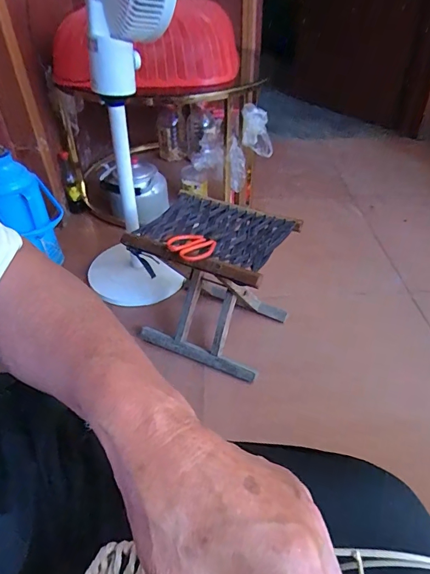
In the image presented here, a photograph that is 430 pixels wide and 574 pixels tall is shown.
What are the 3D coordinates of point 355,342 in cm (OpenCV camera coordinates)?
(37.1, 14.7, 107.0)

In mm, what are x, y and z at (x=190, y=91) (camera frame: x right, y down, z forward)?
(-71, -564, 1169)

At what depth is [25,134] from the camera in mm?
1217

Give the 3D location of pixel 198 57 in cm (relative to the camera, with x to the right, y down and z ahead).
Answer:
(-4.5, -61.5, 108.6)

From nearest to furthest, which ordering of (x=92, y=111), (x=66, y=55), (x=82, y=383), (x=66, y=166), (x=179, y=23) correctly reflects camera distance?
1. (x=82, y=383)
2. (x=179, y=23)
3. (x=66, y=55)
4. (x=66, y=166)
5. (x=92, y=111)

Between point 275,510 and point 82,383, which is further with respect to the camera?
point 82,383

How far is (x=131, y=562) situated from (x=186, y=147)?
69.75 inches

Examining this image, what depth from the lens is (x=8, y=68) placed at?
1086 mm

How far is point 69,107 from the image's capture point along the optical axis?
4.410 ft

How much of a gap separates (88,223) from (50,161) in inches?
9.44

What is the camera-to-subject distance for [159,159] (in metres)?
1.808

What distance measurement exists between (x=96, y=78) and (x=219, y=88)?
1.356ft

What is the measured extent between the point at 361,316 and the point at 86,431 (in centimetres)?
92.4

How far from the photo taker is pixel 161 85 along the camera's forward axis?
1.117m

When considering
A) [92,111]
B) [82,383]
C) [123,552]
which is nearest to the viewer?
[82,383]

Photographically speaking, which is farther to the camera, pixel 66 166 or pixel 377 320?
pixel 66 166

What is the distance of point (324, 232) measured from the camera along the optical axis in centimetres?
146.1

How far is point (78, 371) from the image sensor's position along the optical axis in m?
0.249

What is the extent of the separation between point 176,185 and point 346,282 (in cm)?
88.9

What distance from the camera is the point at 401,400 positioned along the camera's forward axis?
89.1 cm

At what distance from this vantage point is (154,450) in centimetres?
20.0

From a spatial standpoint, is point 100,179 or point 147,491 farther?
point 100,179

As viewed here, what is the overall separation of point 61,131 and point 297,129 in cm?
151.7
